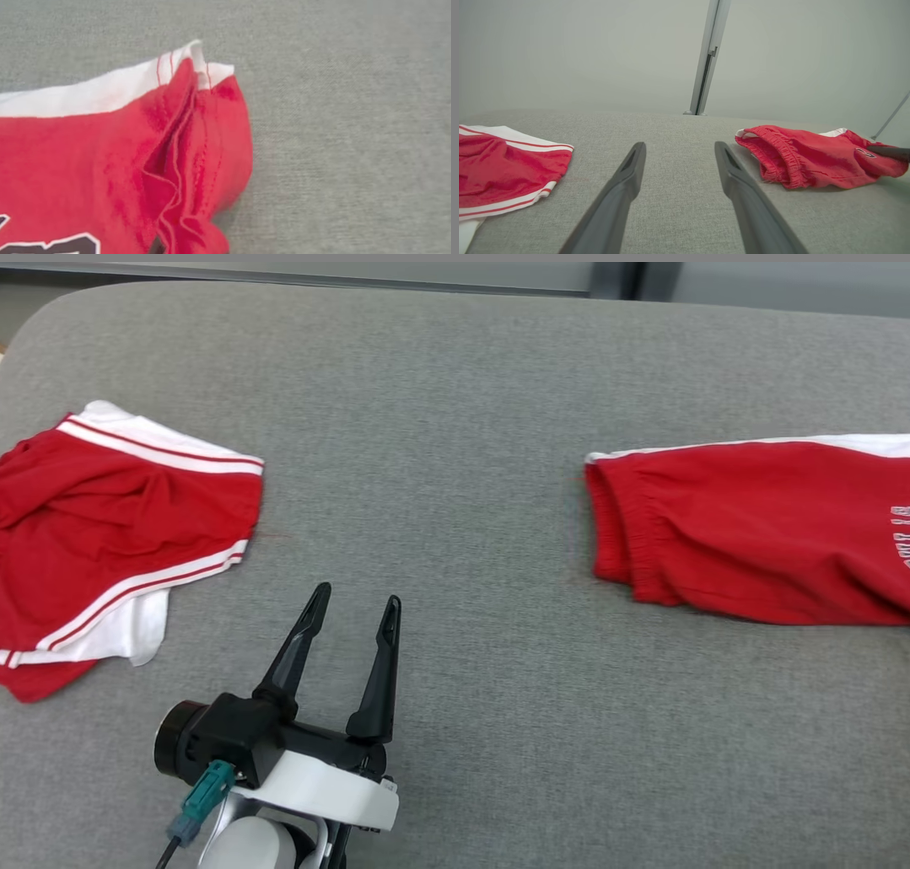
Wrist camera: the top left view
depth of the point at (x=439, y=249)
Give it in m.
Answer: ~0.133 m
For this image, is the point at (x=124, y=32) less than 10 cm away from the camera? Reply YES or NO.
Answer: NO
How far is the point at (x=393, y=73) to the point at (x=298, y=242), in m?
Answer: ~0.108 m
